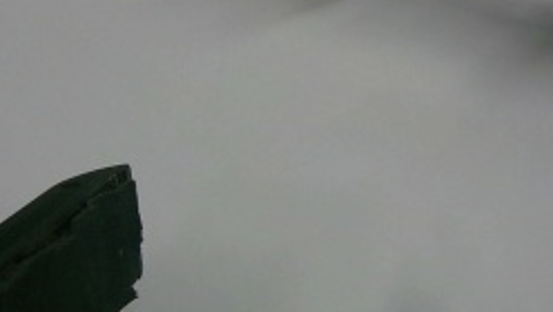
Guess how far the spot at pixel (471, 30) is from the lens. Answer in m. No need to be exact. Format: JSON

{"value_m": 0.34}

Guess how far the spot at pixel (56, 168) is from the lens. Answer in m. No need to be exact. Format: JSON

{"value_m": 0.20}

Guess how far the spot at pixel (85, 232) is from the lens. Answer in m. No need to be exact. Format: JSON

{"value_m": 0.08}

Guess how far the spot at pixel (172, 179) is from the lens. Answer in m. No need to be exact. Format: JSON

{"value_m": 0.20}

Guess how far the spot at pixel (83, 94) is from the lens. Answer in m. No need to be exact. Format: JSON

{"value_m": 0.23}

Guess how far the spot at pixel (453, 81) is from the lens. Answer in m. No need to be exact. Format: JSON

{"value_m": 0.29}

